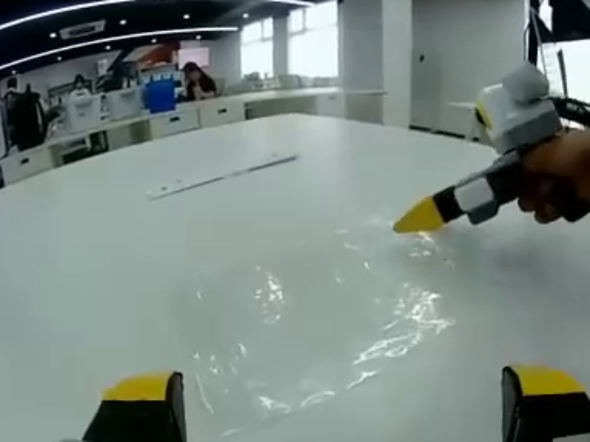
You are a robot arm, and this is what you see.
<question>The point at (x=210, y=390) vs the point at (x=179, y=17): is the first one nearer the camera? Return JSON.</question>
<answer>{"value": true}</answer>
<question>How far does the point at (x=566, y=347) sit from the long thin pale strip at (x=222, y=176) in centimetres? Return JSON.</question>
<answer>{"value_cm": 53.5}</answer>
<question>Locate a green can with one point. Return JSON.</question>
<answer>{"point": null}</answer>
